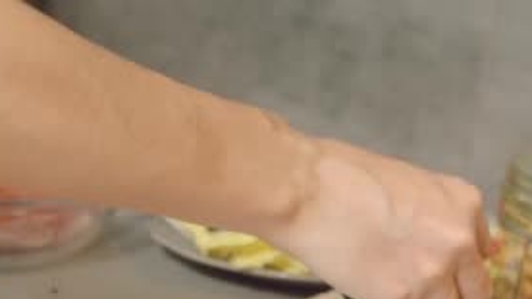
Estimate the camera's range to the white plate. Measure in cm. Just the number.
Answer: 143
